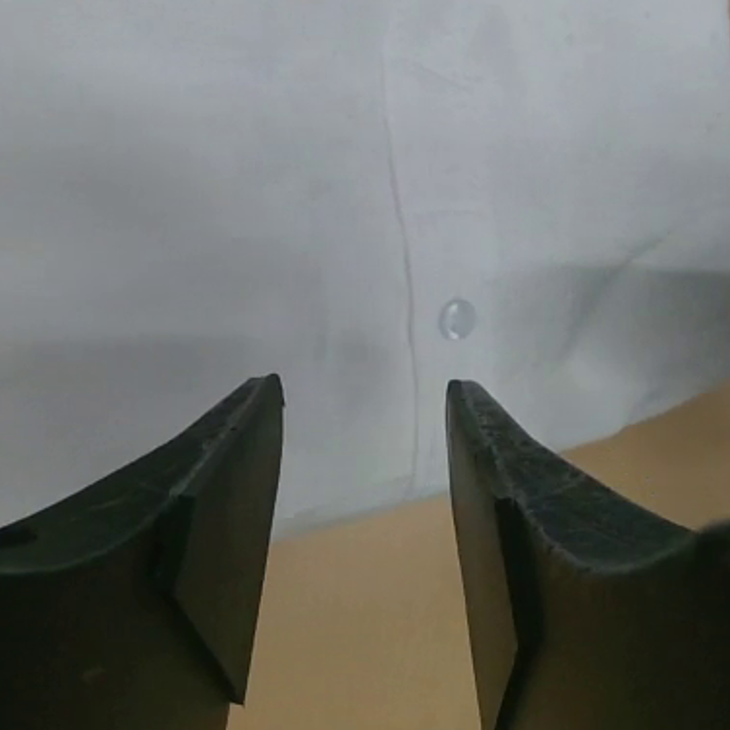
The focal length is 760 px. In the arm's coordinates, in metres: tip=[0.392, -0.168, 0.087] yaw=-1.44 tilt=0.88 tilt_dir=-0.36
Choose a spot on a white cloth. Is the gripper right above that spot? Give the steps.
White cloth: pixel (168, 115)
Where the gripper would land: (257, 344)
Offset right in the image ≈ -0.019 m
Offset up in the image ≈ 0.059 m
Image right, in the arm's axes = (cos(yaw), sin(yaw)) = (cos(-1.44), sin(-1.44)) = (0.130, -0.991)
Image up, in the arm's axes = (-sin(yaw), cos(yaw)) = (0.991, 0.130)
Move = offset right × image right + offset up × image up = -0.019 × (0.130, -0.991) + 0.059 × (0.991, 0.130) = (0.056, 0.026) m
Target = tip + move = (0.392, -0.168) + (0.056, 0.026) = (0.448, -0.142) m
Distance to move = √(0.056² + 0.026²) = 0.062 m
Lined up (within 0.02 m)? 0.062 ≥ 0.02, so no
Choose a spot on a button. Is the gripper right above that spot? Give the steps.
Button: pixel (458, 318)
Where the gripper would land: (257, 344)
Offset right in the image ≈ 0.062 m
Offset up in the image ≈ 0.002 m
Image right, in the arm's axes = (cos(yaw), sin(yaw)) = (cos(-1.44), sin(-1.44)) = (0.130, -0.991)
Image up, in the arm's axes = (-sin(yaw), cos(yaw)) = (0.991, 0.130)
Move = offset right × image right + offset up × image up = 0.062 × (0.130, -0.991) + 0.002 × (0.991, 0.130) = (0.010, -0.061) m
Target = tip + move = (0.392, -0.168) + (0.010, -0.061) = (0.402, -0.229) m
Distance to move = √(0.010² + (-0.061)²) = 0.062 m
Lined up (within 0.02 m)? 0.062 ≥ 0.02, so no
